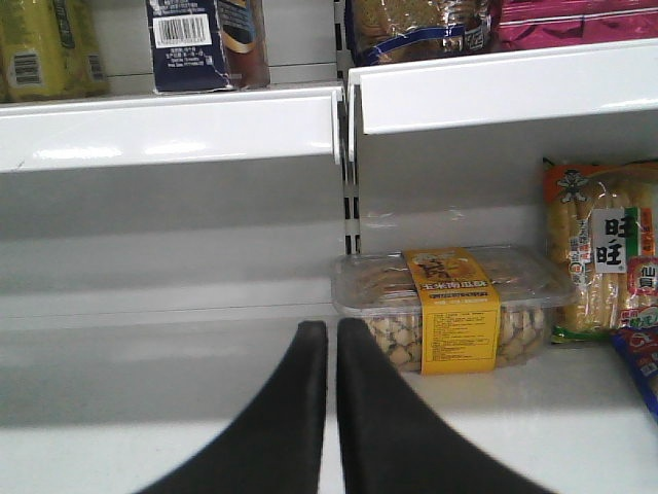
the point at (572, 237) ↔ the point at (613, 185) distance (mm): 71
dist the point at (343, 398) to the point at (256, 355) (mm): 511
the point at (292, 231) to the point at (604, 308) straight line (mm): 362
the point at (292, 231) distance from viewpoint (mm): 634
